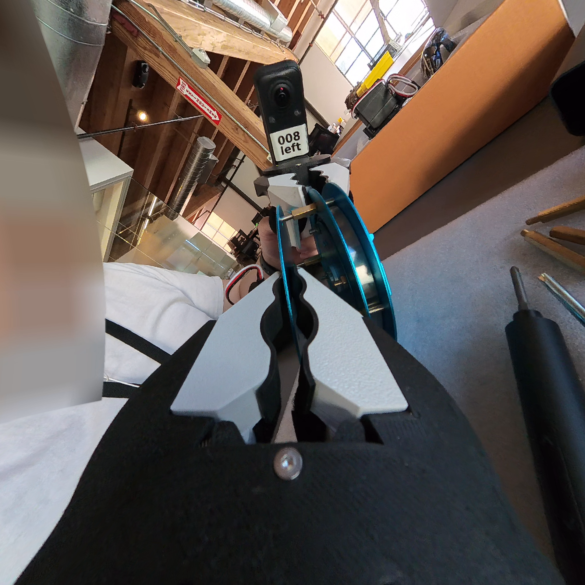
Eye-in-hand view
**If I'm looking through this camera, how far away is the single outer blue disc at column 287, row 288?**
I'd estimate 12.2 centimetres.

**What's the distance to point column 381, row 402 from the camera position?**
Around 6.6 centimetres.

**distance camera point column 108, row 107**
Approximately 323.1 centimetres.

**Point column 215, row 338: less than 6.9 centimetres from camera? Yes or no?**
no

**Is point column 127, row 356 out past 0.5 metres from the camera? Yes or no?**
no

